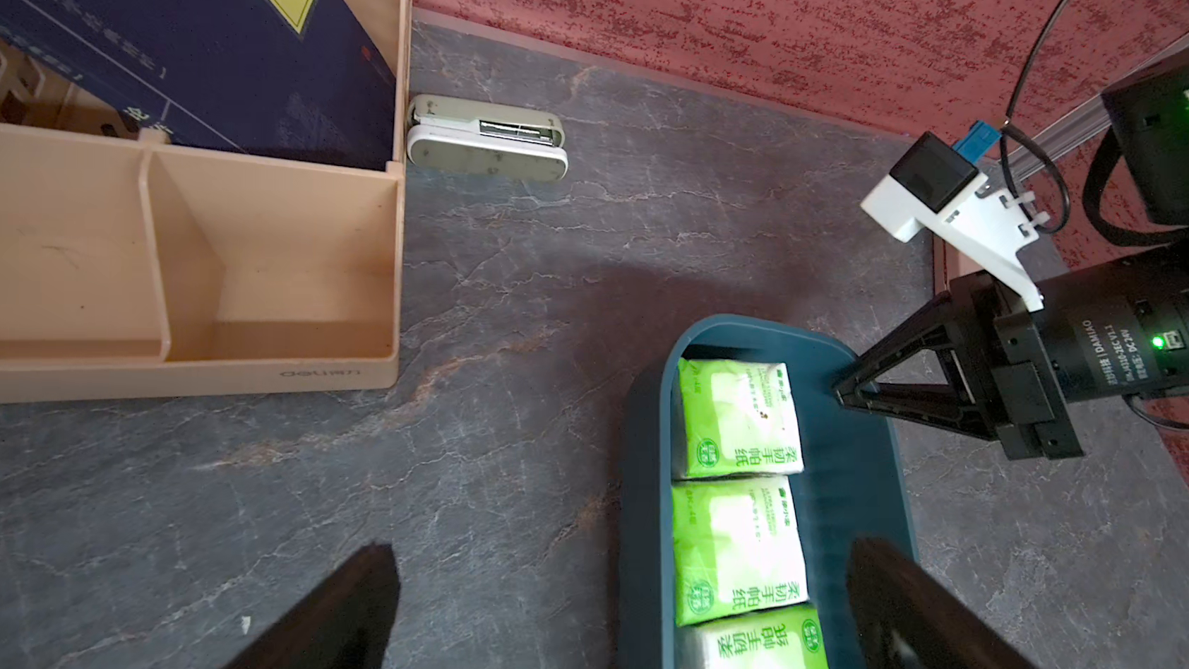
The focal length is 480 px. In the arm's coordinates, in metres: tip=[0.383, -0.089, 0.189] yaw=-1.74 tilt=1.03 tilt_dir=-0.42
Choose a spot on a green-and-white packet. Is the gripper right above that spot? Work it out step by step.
Green-and-white packet: at (749, 661)
Spot straight below the gripper: (484, 575)
Error right in the image ≈ 0.114 m
Error up in the image ≈ -0.032 m
Image right, in the arm's axes = (cos(yaw), sin(yaw)) = (cos(-1.74), sin(-1.74)) = (-0.168, -0.986)
Image up, in the arm's axes = (-sin(yaw), cos(yaw)) = (0.986, -0.168)
Move = error right · image right + error up · image up = 0.114 · (-0.168, -0.986) + (-0.032) · (0.986, -0.168) = (-0.051, -0.107) m
New position = tip + move = (0.383, -0.089) + (-0.051, -0.107) = (0.332, -0.196) m
Length of the move = √((-0.051)² + (-0.107)²) = 0.119 m
Lined up (within 0.02 m)? 0.119 ≥ 0.02, so no
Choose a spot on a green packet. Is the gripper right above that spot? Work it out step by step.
Green packet: at (735, 529)
Spot straight below the gripper: (484, 575)
Error right in the image ≈ 0.111 m
Error up in the image ≈ 0.019 m
Image right, in the arm's axes = (cos(yaw), sin(yaw)) = (cos(-1.74), sin(-1.74)) = (-0.168, -0.986)
Image up, in the arm's axes = (-sin(yaw), cos(yaw)) = (0.986, -0.168)
Move = error right · image right + error up · image up = 0.111 · (-0.168, -0.986) + 0.019 · (0.986, -0.168) = (0.000, -0.113) m
New position = tip + move = (0.383, -0.089) + (0.000, -0.113) = (0.383, -0.202) m
Length of the move = √(0.000² + (-0.113)²) = 0.113 m
Lined up (within 0.02 m)? 0.113 ≥ 0.02, so no
